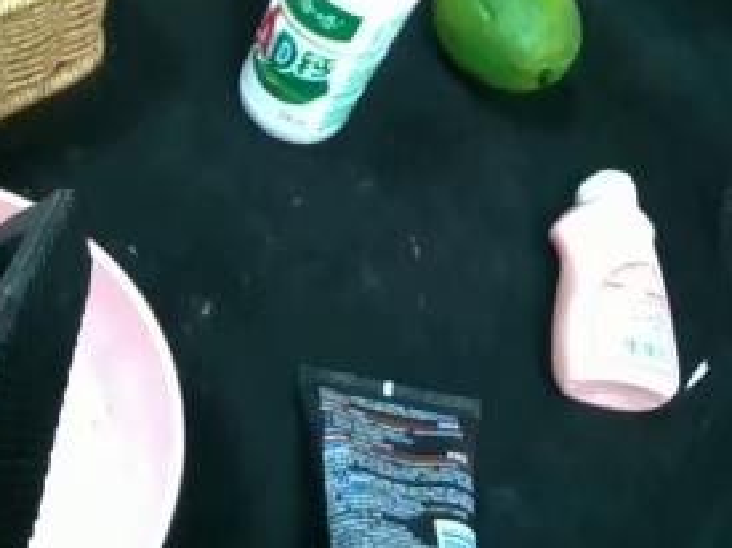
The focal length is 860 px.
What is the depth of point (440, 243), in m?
0.380
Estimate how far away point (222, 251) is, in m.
0.340
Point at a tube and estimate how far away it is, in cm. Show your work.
Location: (395, 429)
Edges: (328, 536), (475, 536)
Apparent span = 475 − 328 = 147 px
Actual span ≈ 5.1 cm
Distance = focal length × actual span ÷ apparent span = 860 × 5.1 ÷ 147 = 29.8 cm
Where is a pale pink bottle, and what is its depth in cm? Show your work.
Location: (613, 344)
Edges: (560, 291), (664, 291)
Apparent span = 664 − 560 = 104 px
Actual span ≈ 4.6 cm
Distance = focal length × actual span ÷ apparent span = 860 × 4.6 ÷ 104 = 38.0 cm
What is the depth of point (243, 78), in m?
0.374
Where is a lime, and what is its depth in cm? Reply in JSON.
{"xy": [507, 17], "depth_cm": 40.2}
